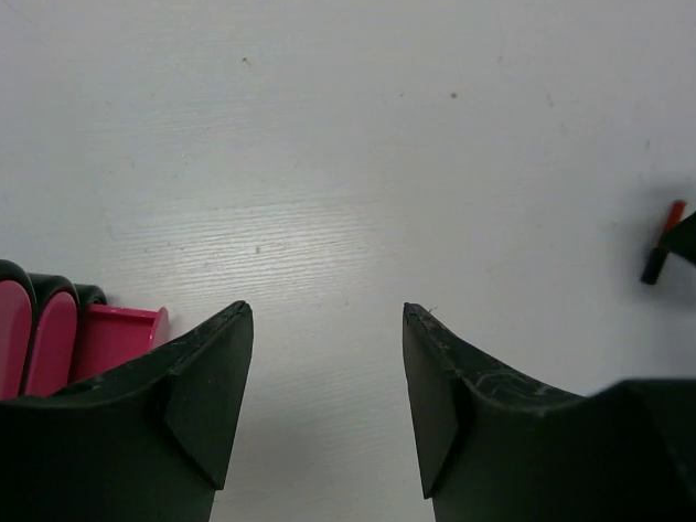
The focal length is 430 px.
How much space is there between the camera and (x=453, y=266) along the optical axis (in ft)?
1.34

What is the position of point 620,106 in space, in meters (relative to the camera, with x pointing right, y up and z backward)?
(0.305, 0.173, -0.485)

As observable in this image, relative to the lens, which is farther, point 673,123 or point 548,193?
point 673,123

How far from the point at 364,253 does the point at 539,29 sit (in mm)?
329

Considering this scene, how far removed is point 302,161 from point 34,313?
24.3 cm

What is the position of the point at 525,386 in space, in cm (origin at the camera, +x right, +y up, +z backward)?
(3.2, -2.2, -7.7)

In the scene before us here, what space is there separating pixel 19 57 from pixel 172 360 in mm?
402

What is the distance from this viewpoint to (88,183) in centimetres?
35.1

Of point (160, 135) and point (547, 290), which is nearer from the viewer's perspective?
point (160, 135)

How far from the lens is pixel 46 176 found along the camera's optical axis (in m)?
0.34

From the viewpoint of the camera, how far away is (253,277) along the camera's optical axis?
368 millimetres

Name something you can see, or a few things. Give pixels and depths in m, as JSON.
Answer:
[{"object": "pink drawer fronts", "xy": [46, 338], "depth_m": 0.231}]

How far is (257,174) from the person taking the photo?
0.38 meters

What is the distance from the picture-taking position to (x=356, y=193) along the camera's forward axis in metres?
0.40

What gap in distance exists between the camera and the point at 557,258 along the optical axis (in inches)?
17.13

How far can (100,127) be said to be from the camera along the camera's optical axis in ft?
1.18

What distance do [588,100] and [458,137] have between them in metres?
0.17

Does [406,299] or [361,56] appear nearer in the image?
[406,299]
